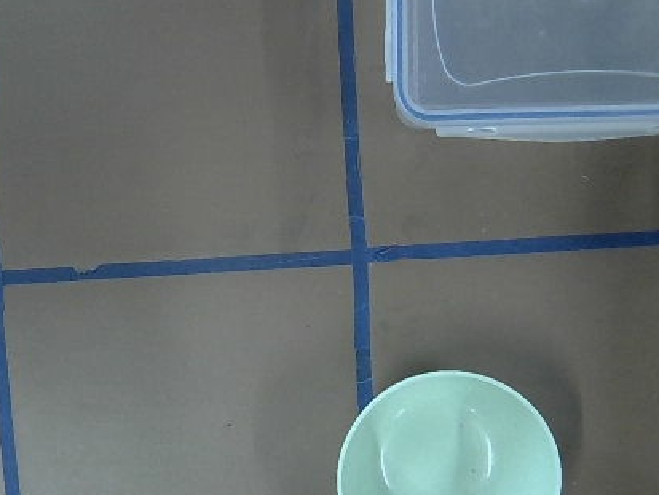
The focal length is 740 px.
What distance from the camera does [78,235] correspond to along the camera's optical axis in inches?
19.08

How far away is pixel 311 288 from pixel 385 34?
0.558ft

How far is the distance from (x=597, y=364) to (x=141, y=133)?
33.8cm

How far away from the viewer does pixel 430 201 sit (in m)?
0.49

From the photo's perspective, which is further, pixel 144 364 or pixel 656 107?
pixel 144 364

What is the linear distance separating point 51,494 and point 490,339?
12.48 inches

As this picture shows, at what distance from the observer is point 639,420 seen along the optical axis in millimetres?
496

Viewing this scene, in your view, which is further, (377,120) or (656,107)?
(377,120)

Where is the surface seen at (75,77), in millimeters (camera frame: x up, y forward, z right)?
(111, 482, -165)

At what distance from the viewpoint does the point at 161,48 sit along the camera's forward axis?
0.48 m

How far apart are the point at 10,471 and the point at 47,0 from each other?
1.034 feet

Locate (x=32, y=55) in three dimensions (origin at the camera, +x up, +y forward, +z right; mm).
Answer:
(125, 481, -193)

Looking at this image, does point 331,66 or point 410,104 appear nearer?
point 410,104

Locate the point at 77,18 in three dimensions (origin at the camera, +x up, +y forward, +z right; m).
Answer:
(0.148, 0.481, -0.163)

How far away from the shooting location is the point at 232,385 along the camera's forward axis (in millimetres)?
490

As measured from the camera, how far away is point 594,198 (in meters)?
0.49

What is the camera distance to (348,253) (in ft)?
1.60

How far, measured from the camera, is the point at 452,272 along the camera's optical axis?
0.49 meters

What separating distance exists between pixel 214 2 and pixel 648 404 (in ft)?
1.28

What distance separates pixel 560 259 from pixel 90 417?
332mm

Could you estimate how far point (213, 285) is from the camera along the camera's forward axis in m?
0.49
